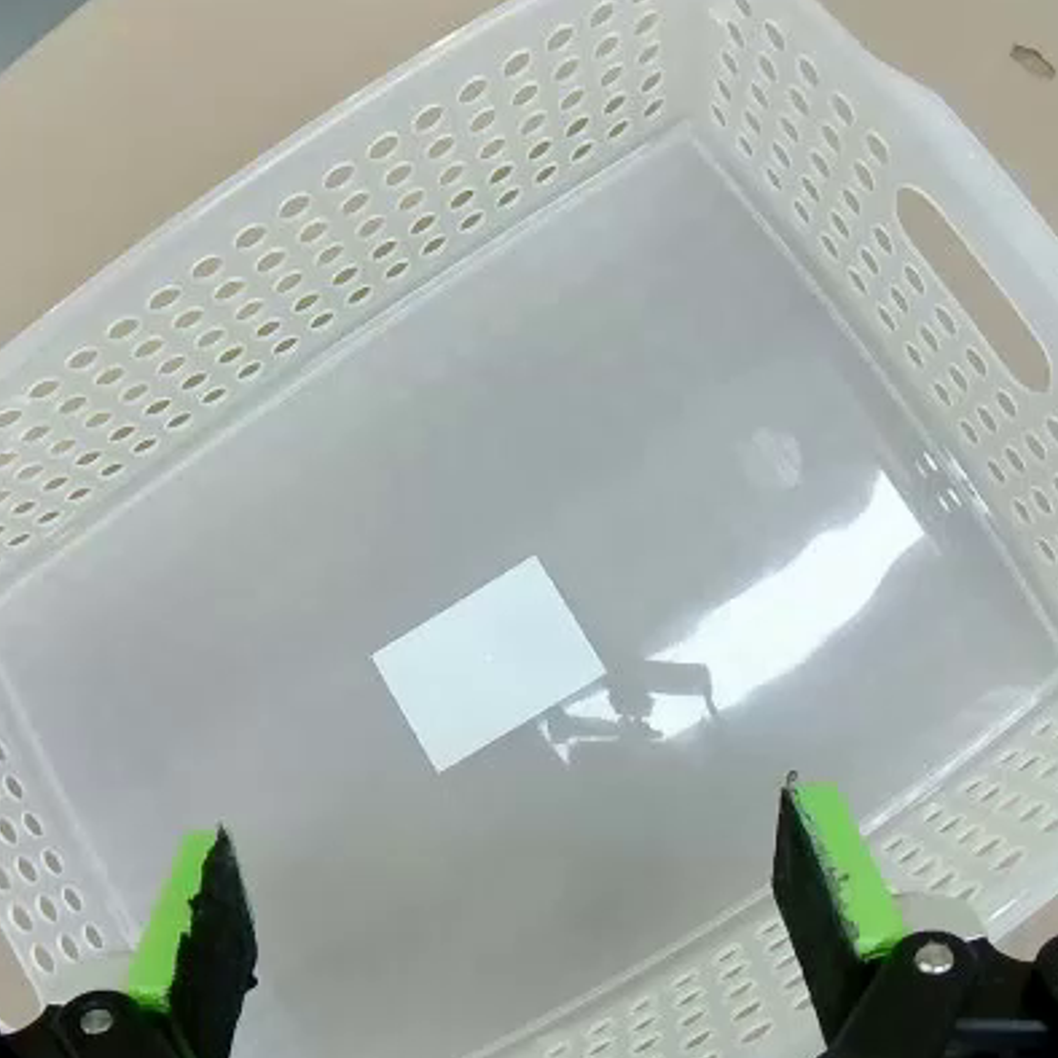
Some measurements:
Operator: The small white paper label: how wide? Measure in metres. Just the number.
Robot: 0.035
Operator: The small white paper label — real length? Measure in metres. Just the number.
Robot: 0.050
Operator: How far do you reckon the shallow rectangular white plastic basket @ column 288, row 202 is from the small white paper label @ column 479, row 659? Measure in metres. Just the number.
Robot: 0.120
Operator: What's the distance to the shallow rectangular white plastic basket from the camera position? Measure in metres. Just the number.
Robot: 0.205
